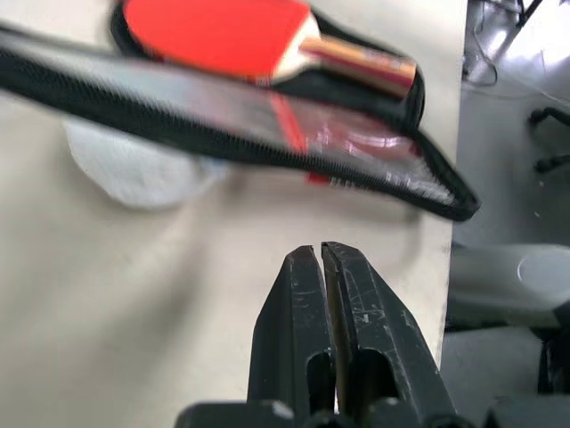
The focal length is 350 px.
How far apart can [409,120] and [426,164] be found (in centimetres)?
5.6

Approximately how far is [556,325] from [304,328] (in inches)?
16.31

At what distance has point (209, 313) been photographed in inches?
6.85

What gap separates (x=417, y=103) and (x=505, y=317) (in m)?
0.273

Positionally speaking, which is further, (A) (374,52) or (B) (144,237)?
(A) (374,52)

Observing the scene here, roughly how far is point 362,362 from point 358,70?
0.866 ft

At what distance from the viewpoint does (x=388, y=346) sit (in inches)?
2.37

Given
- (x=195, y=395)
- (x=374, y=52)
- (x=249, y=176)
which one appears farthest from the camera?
(x=374, y=52)

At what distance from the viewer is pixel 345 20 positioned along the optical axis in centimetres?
34.1

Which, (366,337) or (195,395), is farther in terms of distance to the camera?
(195,395)

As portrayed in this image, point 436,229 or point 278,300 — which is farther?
point 436,229

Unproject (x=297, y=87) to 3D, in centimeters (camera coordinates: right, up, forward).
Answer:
(1.0, 9.5, 26.1)

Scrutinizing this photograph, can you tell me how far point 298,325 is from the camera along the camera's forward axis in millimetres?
62

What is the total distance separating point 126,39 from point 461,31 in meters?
0.332

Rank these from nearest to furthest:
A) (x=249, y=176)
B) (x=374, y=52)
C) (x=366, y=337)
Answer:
(x=366, y=337)
(x=249, y=176)
(x=374, y=52)

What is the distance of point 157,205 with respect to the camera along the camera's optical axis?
0.600 feet

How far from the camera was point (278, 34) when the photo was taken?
0.277 m

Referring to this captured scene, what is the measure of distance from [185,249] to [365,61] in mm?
202

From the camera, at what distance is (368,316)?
65 mm

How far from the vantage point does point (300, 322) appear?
63 millimetres

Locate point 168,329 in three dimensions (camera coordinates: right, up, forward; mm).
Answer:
(-55, -54, 166)

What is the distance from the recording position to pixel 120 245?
0.591ft

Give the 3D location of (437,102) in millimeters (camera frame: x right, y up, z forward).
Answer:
(131, 98, 298)
